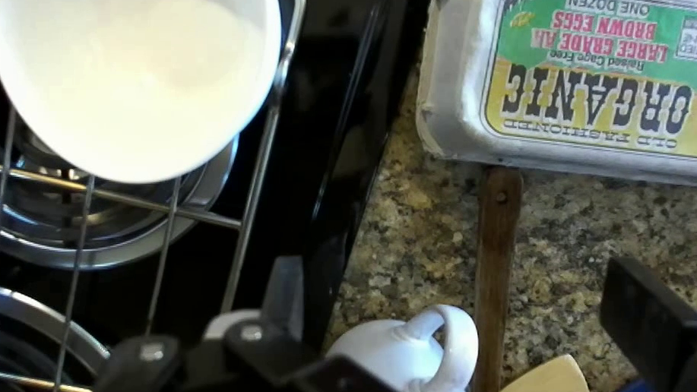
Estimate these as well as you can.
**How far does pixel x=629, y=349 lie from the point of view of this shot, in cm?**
14.3

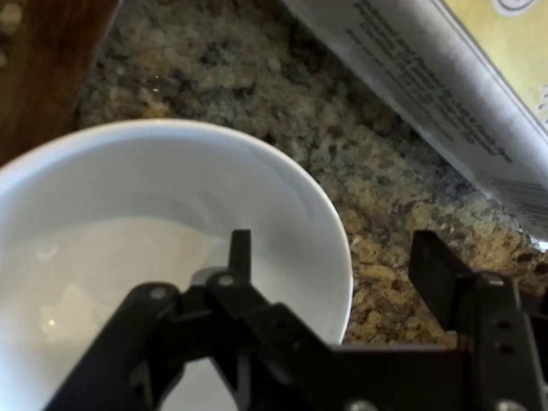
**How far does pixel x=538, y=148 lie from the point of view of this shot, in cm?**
13.8

